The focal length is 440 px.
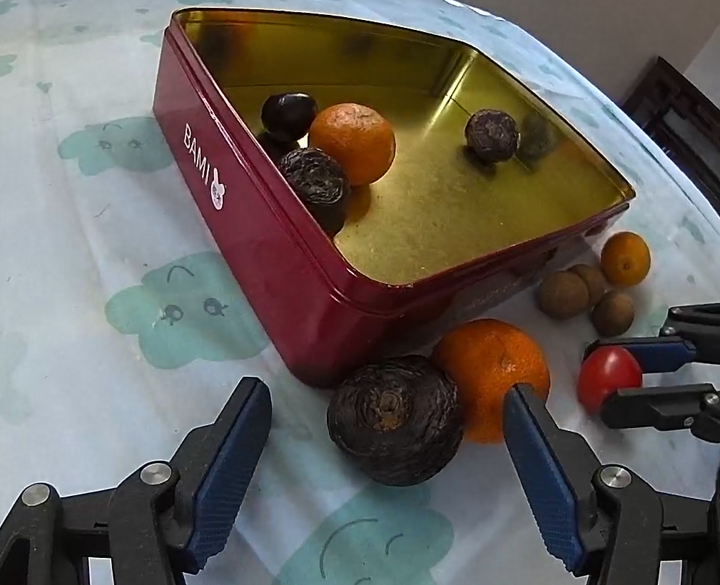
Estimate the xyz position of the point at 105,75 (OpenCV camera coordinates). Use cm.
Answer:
(-14.4, -11.8, 19.2)

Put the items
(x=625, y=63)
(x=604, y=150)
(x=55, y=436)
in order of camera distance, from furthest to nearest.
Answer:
(x=625, y=63)
(x=604, y=150)
(x=55, y=436)

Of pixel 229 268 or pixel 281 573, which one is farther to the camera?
pixel 229 268

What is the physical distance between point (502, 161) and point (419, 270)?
0.447ft

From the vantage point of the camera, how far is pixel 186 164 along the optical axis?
163 millimetres

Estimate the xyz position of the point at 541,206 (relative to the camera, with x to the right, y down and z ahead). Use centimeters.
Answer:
(12.2, -5.7, 27.4)

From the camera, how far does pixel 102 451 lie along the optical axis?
9.9 centimetres

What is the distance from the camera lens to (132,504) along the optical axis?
67 mm

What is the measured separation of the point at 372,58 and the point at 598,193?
0.583 ft

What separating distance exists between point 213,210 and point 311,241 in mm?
60

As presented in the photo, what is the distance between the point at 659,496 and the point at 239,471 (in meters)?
0.090

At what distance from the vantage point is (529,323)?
0.194 metres

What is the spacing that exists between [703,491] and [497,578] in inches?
6.05

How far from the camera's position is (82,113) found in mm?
169

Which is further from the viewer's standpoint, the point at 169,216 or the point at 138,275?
the point at 169,216

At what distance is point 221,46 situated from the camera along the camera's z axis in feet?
0.636

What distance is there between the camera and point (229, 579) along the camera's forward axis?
0.092 meters

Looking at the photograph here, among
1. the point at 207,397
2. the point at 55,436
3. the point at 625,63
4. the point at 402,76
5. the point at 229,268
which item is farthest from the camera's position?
the point at 625,63

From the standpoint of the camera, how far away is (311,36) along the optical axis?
221 millimetres

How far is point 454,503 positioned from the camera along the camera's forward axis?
128mm

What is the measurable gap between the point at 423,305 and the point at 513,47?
0.676 metres

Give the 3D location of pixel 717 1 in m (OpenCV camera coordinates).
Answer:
(1.930, -1.575, 1.375)

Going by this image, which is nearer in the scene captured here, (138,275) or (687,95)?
(138,275)
